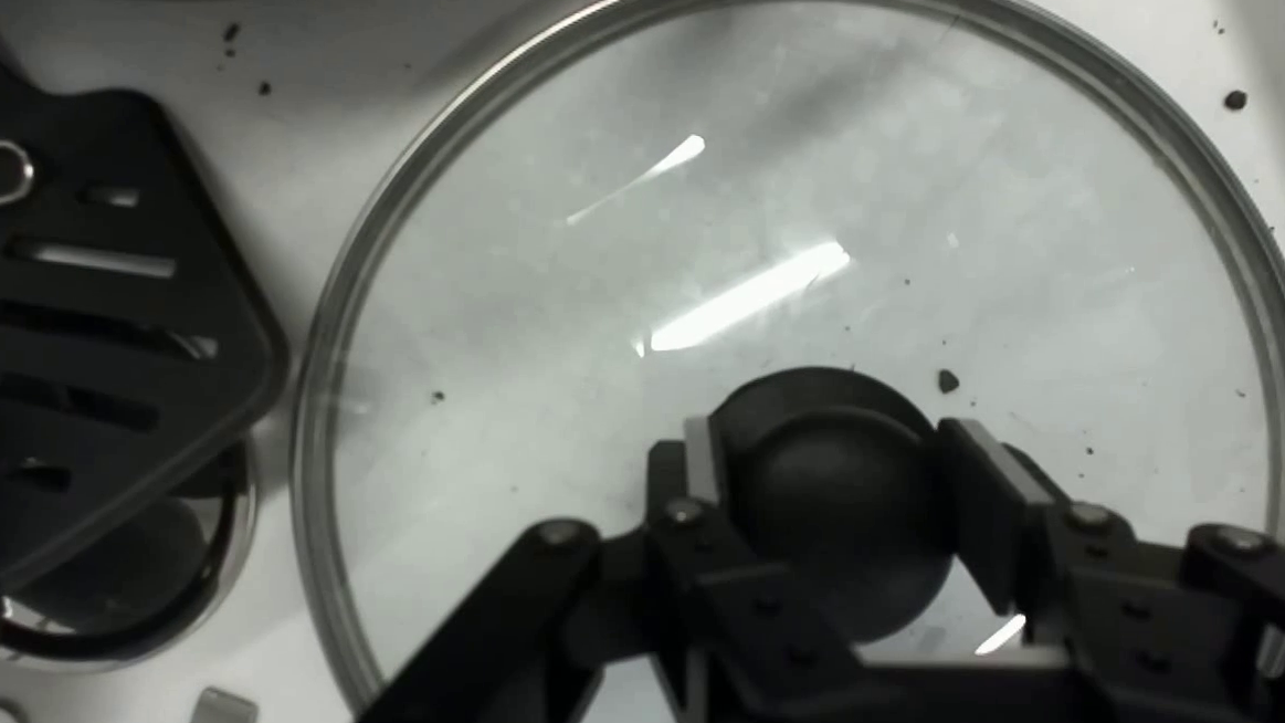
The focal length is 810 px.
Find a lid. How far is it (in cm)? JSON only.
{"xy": [772, 176], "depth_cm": 20.9}
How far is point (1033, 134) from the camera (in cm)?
20.7
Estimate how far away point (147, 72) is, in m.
0.21
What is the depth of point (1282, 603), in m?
0.11
